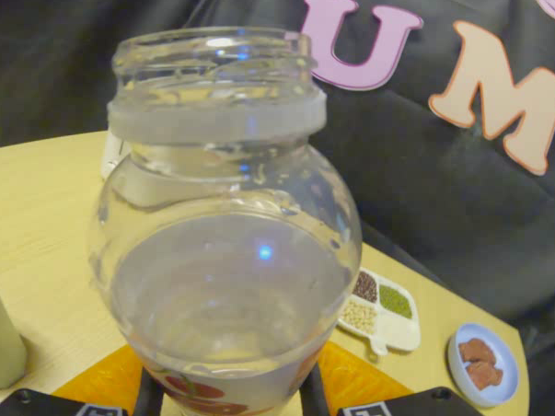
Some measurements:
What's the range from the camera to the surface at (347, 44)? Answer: 66.5 centimeters.
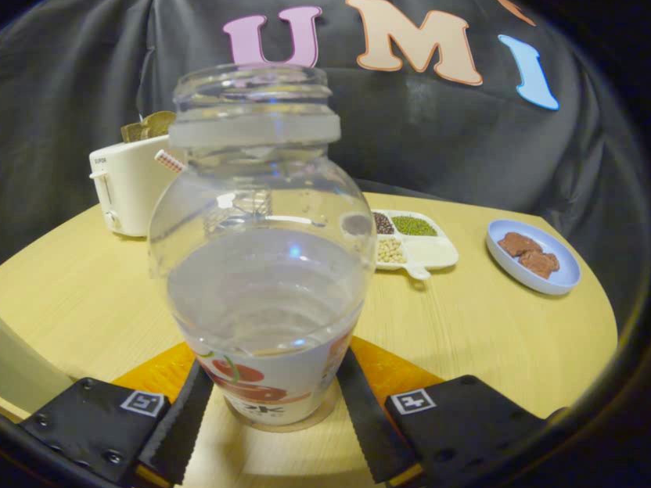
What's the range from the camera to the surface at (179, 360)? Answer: 9.7 centimeters.
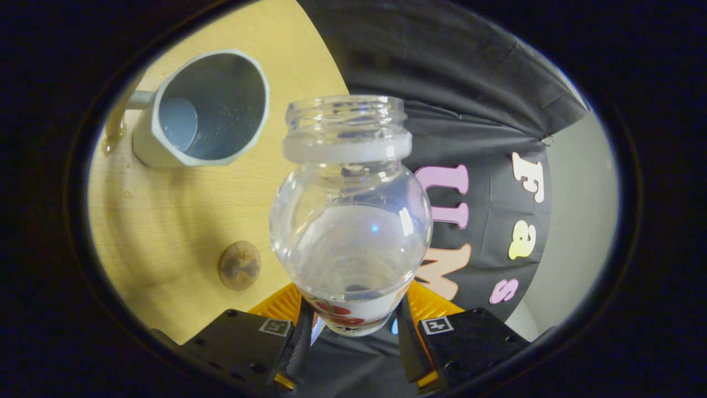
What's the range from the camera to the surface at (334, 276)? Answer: 6.3 centimeters.
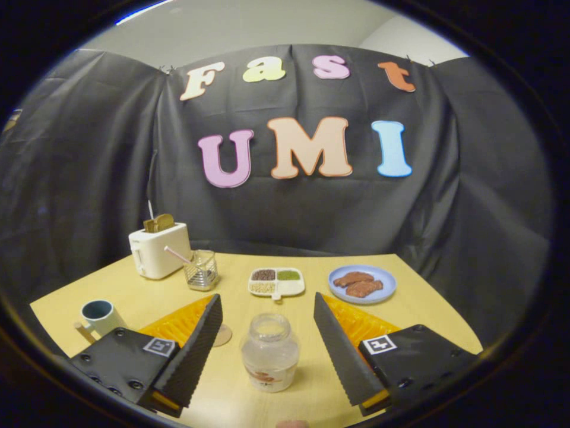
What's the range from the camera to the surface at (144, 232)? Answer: 51.3 centimeters.
